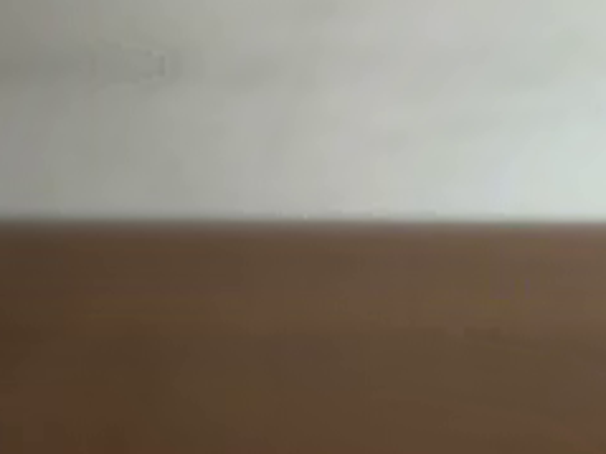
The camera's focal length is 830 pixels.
<question>i need the depth for the spot at pixel (133, 429)
(Unit: mm) Tell me briefly.</question>
<answer>444 millimeters.</answer>
<question>what is distance of the spot at pixel (323, 166) to the camera
(Unit: mm) Tell me briefly.</question>
<answer>Maybe 638 millimeters.</answer>
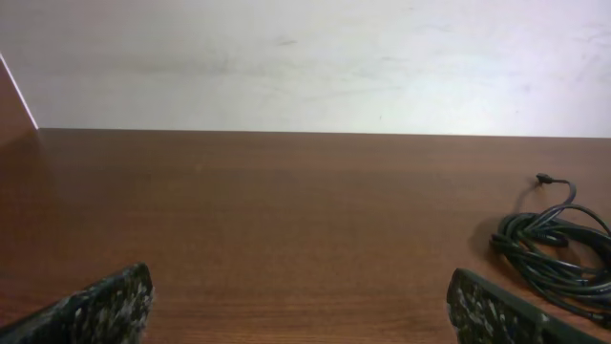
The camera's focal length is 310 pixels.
<question>i need the depth for the spot at pixel (414, 236)
(Unit: mm) Tell me briefly.</question>
<answer>369 millimeters.</answer>
<question>what is distance of the spot at pixel (48, 38) to the camera
(Unit: mm) Tell me briefly.</question>
<answer>Maybe 539 millimeters.</answer>
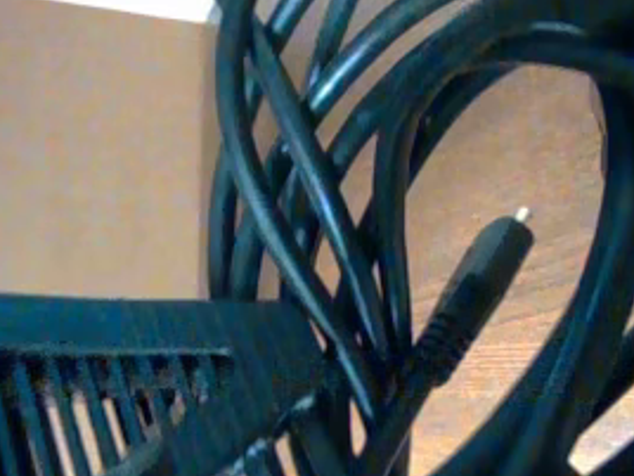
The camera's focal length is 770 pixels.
<question>i need the depth for the spot at pixel (266, 309)
(Unit: mm) Tell me briefly.</question>
<answer>139 millimeters.</answer>
<question>what is distance of the spot at pixel (377, 292) to the camera
(Unit: mm) Tell me briefly.</question>
<answer>Maybe 135 millimeters.</answer>
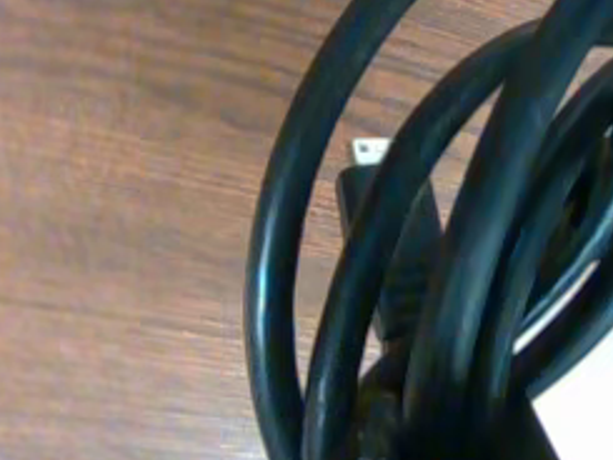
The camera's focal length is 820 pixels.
<question>i need the depth for the spot at pixel (281, 43)
(Unit: mm) Tell me briefly.</question>
<answer>245 millimeters.</answer>
<question>what is distance of the spot at pixel (36, 353) to the camera
(Unit: mm) Tell me briefly.</question>
<answer>Maybe 253 millimeters.</answer>
